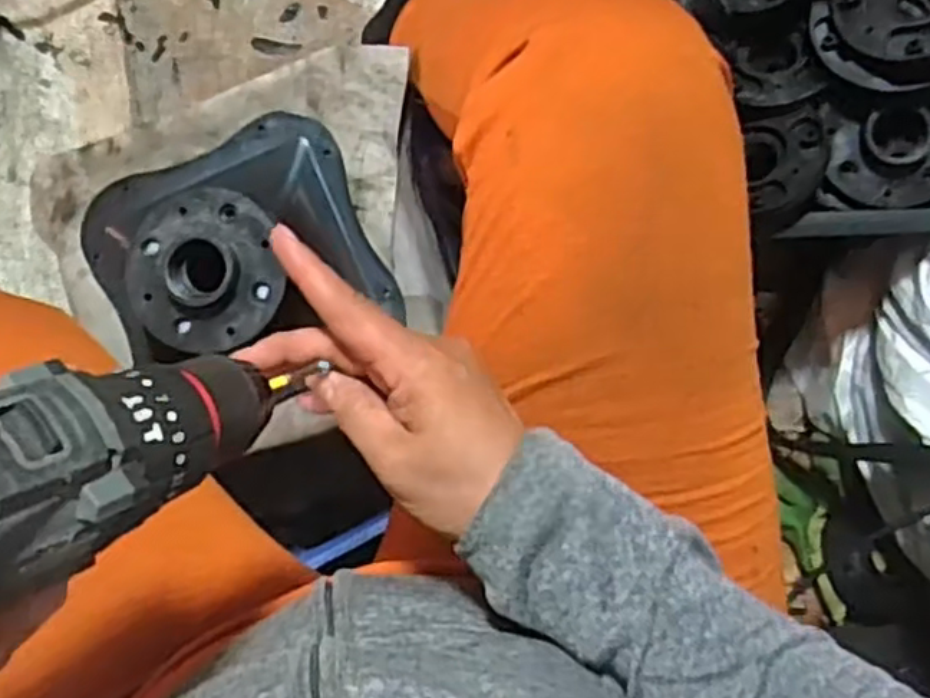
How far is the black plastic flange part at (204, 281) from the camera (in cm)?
52.6
